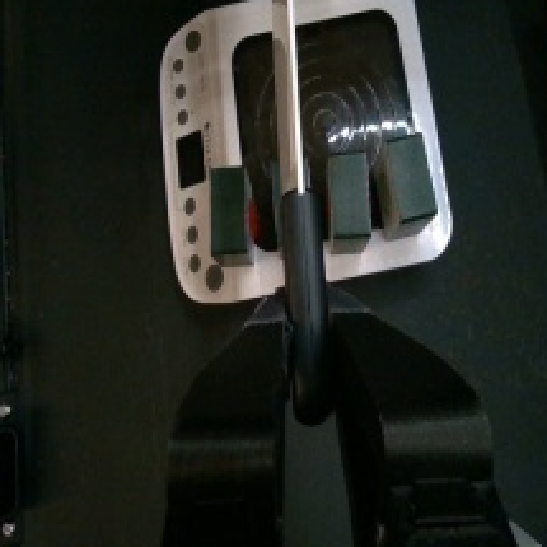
proximity winner the surface at (57, 113) vs the surface at (337, 477): surface at (337, 477)
the surface at (192, 253) vs the surface at (395, 482) nearer: surface at (395, 482)
camera range to the surface at (258, 199) (centimeters): 25.8
